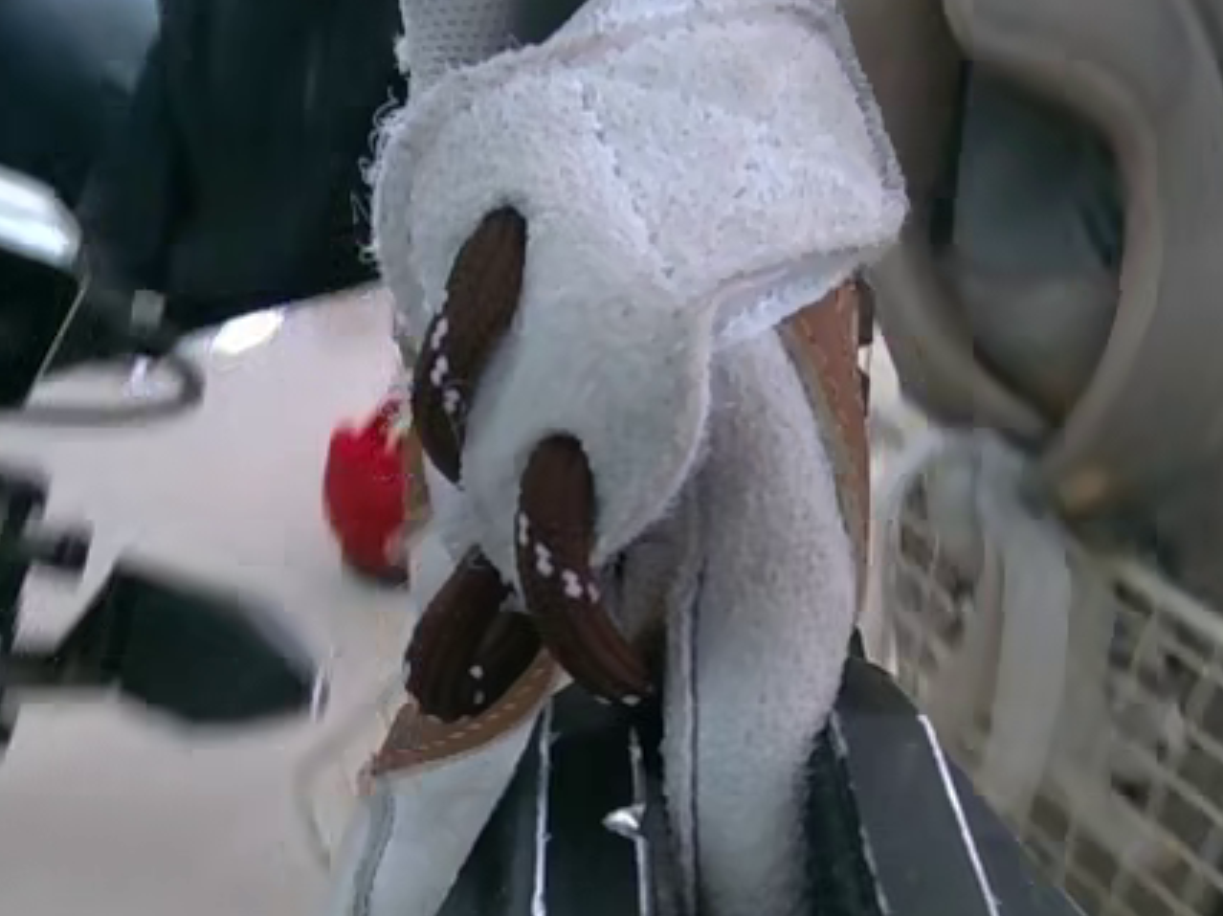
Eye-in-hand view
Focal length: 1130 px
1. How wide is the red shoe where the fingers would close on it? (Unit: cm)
3.3
